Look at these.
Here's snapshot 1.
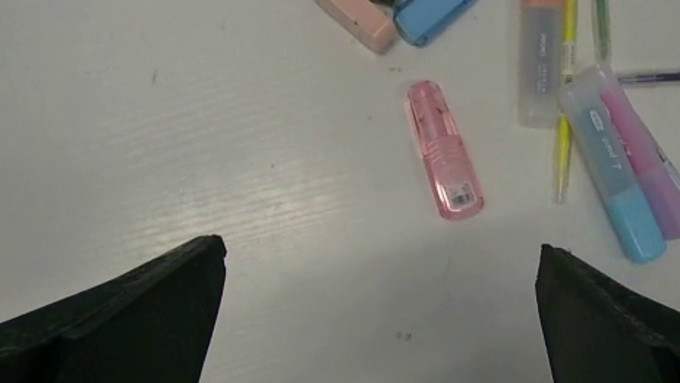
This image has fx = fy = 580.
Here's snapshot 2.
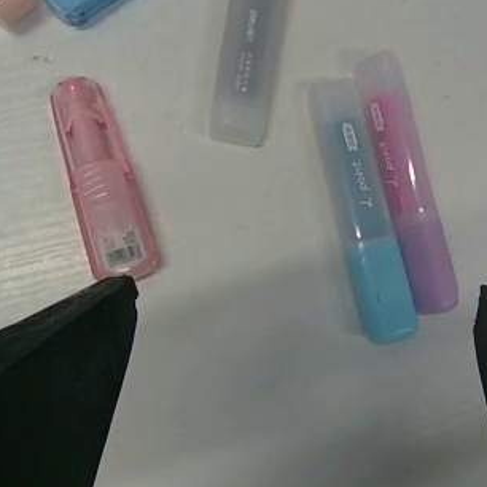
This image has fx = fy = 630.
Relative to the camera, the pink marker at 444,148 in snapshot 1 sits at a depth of 0.338m.
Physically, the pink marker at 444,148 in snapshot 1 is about 0.085m in length.
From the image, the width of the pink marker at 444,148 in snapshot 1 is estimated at 0.026m.
